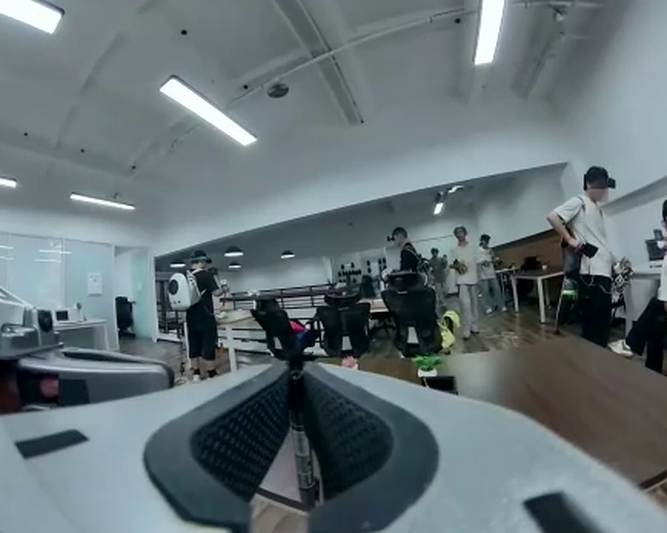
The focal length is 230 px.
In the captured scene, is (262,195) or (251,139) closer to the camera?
(251,139)

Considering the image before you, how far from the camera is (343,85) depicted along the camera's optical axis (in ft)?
7.750

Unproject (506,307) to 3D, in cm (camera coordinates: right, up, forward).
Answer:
(370.4, -91.4, 449.2)

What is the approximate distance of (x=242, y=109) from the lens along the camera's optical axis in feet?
8.700

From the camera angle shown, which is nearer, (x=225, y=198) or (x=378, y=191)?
(x=378, y=191)

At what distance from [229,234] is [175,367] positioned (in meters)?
2.507

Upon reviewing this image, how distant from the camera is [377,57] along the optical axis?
207.6 cm

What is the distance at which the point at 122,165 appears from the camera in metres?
3.141

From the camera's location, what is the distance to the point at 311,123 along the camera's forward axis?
324.6 cm

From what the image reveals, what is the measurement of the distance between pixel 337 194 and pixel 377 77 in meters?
1.672

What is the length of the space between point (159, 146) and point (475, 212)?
21.528 feet

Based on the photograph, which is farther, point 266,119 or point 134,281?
point 134,281

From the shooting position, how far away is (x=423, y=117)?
286.4cm

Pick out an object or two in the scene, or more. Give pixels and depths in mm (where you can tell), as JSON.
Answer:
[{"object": "pen holder", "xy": [441, 381], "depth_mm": 546}, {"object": "dark pen", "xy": [300, 455]}]

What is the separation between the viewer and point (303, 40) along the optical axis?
1.687 metres

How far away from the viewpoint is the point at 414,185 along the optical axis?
296.3 centimetres

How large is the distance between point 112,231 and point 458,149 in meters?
6.751

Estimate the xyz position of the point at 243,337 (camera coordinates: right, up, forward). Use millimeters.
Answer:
(-1735, -1422, 4252)
